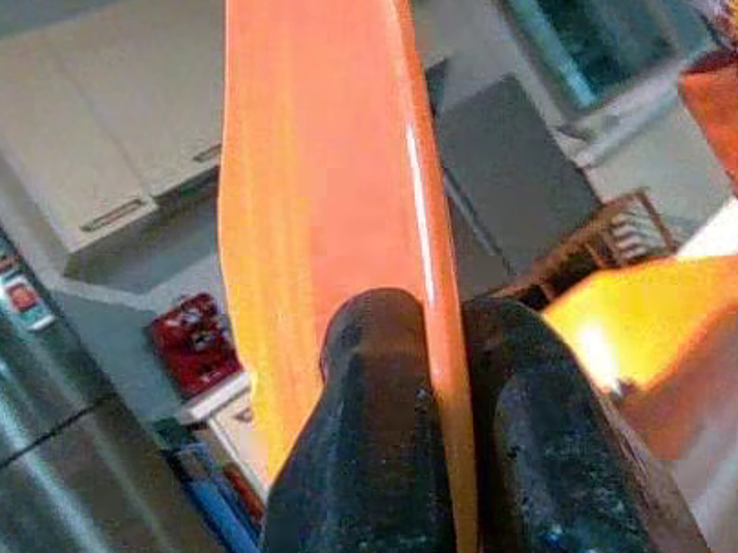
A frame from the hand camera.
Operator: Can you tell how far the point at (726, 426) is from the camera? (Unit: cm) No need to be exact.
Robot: Around 31 cm
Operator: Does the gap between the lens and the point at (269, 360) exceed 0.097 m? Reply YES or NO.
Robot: YES
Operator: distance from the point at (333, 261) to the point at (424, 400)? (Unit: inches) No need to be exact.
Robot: Around 4 in
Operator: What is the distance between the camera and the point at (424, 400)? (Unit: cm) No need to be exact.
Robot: Around 7 cm
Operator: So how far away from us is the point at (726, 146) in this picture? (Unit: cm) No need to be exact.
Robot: Around 59 cm
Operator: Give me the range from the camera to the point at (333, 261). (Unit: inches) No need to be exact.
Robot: Around 6 in
